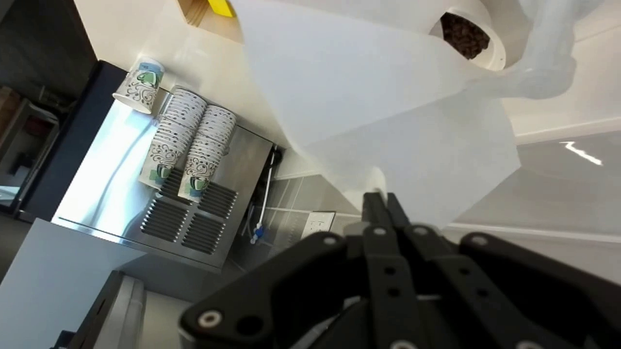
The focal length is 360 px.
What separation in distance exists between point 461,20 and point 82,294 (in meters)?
1.572

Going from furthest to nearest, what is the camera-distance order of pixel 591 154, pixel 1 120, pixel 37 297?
1. pixel 1 120
2. pixel 37 297
3. pixel 591 154

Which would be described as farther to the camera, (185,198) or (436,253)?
(185,198)

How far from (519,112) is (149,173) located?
86.1cm

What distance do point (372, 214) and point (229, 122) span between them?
946 mm

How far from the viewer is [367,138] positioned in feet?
0.591

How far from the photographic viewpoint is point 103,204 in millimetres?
978

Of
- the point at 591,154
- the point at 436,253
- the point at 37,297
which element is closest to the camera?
the point at 436,253

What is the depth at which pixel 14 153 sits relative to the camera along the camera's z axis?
253.82 inches

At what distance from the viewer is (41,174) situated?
93.0 cm

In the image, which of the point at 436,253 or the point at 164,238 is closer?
the point at 436,253

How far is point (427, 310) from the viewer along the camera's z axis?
0.091 m

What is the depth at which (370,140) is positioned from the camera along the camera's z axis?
0.180 metres

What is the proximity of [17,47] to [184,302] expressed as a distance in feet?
16.630

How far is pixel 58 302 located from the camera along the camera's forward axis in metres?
1.341

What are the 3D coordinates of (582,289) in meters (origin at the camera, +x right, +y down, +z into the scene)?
(0.073, 0.031, 0.097)

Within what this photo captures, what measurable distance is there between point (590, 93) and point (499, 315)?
40.7cm

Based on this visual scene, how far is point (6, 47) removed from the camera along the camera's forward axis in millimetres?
4804

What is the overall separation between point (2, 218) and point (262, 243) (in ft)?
22.741

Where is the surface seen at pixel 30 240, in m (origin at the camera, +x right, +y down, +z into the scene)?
(-1.030, 0.237, 1.298)

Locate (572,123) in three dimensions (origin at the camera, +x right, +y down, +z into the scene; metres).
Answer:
(0.281, -0.057, 0.387)

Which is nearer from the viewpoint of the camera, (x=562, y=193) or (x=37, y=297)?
(x=562, y=193)

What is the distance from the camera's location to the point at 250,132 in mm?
1175
